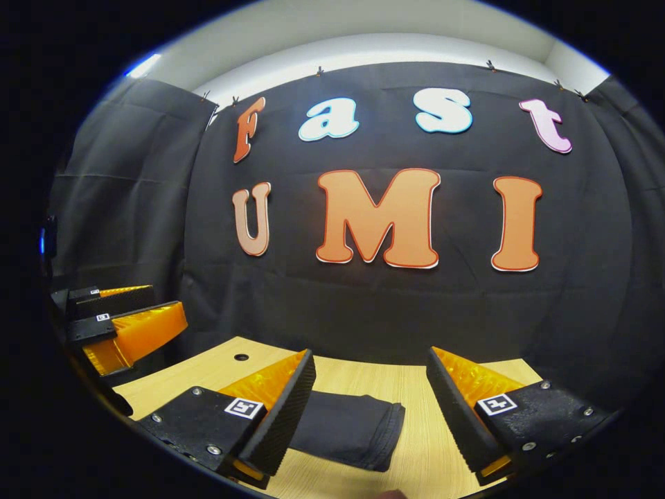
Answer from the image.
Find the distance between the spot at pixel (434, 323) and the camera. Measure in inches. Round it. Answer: 22in
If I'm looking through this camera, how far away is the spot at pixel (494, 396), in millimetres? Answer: 60mm
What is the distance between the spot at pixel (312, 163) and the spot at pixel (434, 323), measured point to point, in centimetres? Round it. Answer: 70cm
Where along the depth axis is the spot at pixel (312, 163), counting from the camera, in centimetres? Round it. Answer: 70cm
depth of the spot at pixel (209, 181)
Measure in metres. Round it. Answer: 0.92m
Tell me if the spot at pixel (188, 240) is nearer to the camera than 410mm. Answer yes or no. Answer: no
